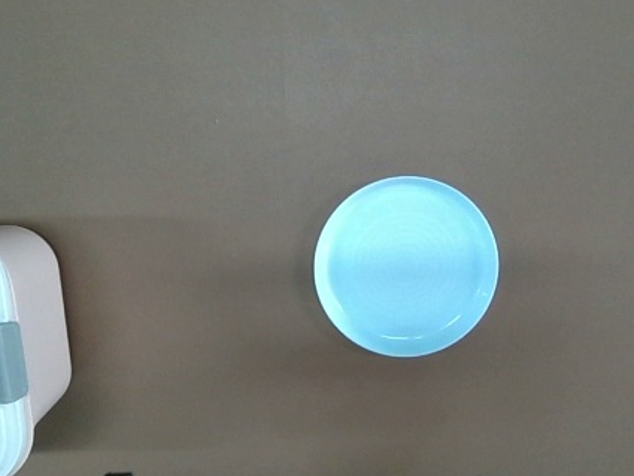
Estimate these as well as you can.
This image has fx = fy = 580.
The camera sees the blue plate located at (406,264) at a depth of 23 inches.
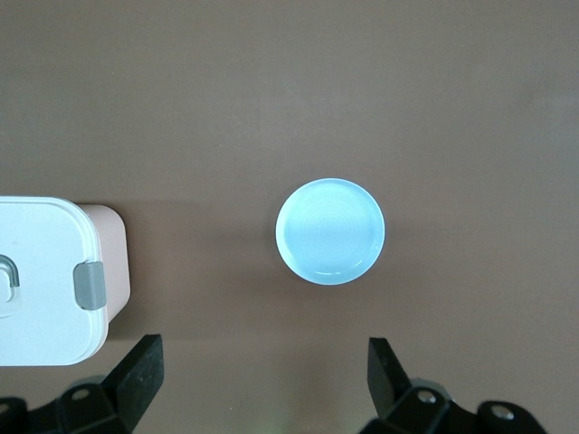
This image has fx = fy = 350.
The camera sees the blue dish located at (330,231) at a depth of 24 inches.
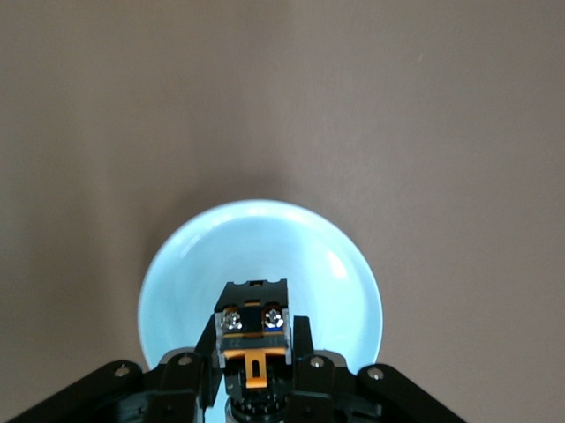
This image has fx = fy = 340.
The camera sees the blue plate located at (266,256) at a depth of 10 inches.
